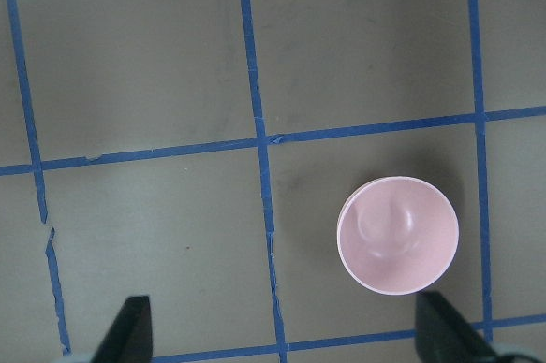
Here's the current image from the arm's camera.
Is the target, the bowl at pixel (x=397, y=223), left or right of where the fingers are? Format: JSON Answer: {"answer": "right"}
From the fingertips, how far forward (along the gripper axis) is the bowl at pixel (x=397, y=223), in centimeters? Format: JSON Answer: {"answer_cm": 30.4}
